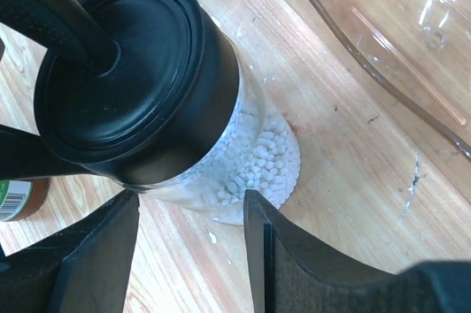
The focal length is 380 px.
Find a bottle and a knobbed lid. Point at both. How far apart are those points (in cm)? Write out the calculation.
Bottle: at (5, 200), depth ≈ 22.6 cm
Knobbed lid: at (134, 120), depth ≈ 10.0 cm
Offset in the image plane ≈ 10.7 cm
Depth offset = 22.6 - 10.0 = 12.6 cm
Distance = sqrt(offset in the image plane^2 + depth offset^2) = sqrt(10.7^2 + 12.6^2) = 16.5 cm
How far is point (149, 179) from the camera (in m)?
0.11
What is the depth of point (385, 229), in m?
0.18
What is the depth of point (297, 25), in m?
0.21
